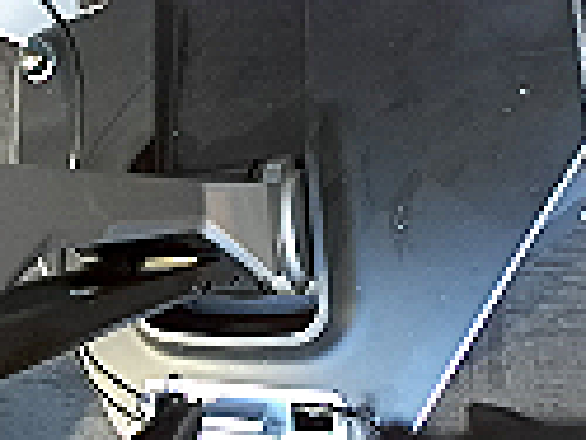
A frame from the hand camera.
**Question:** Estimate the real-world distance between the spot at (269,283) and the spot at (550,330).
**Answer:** about 49.9 centimeters

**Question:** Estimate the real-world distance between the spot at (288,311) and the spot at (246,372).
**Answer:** about 7.7 centimeters

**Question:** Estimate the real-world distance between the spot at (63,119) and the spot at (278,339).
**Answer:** about 39.8 centimeters

